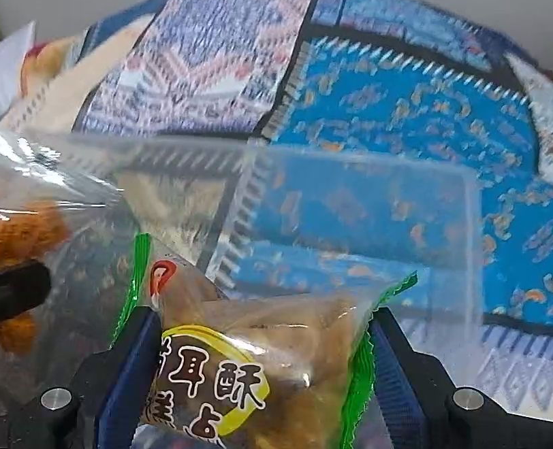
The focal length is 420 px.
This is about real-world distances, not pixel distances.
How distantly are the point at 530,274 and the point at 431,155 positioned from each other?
0.123 meters

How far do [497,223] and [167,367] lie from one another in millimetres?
213

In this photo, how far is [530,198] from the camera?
24.8 cm

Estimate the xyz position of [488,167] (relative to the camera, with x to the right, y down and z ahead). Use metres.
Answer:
(0.152, -0.040, 0.272)

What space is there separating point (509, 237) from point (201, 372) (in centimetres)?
20.7

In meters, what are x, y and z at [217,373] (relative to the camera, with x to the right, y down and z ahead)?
(-0.015, 0.039, 0.105)

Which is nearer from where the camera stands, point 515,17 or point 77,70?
point 77,70

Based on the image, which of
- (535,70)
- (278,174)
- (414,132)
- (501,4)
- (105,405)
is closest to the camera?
(105,405)

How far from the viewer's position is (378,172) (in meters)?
0.196

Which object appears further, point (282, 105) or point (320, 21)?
point (320, 21)

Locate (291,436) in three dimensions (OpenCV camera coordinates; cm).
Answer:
(0.5, 5.8, 10.5)

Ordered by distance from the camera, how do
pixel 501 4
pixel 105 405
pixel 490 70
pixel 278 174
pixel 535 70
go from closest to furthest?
pixel 105 405
pixel 278 174
pixel 490 70
pixel 535 70
pixel 501 4

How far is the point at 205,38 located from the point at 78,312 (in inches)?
11.09

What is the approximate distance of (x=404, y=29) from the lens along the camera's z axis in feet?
1.261

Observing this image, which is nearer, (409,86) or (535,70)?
(409,86)

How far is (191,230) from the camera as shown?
0.845 ft

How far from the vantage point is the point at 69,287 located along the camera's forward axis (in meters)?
0.234

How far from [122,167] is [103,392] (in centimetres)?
24.8

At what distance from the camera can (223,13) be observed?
387 millimetres

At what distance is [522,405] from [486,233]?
104mm

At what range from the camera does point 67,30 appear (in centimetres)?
131.3

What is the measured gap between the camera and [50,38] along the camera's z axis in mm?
1335

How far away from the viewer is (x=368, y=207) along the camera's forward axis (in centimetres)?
24.7
